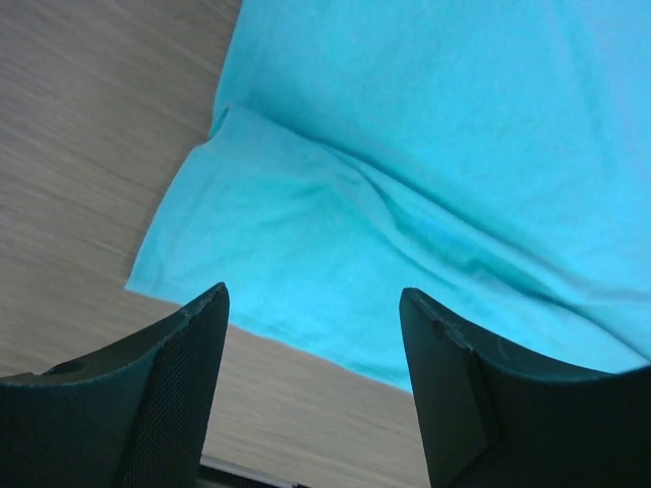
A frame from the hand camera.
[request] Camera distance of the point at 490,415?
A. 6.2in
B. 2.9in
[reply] B
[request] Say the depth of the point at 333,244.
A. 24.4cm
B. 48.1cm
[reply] A
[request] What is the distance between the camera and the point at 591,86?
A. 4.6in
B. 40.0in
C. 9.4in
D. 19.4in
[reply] C
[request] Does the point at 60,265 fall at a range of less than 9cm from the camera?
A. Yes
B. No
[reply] B
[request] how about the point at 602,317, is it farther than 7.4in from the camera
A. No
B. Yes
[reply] B
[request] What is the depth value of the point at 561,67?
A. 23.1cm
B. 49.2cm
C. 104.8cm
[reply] A
